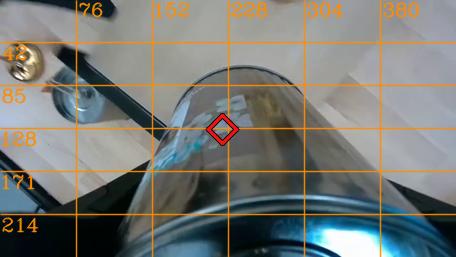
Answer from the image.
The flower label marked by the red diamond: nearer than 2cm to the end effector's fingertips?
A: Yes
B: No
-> B
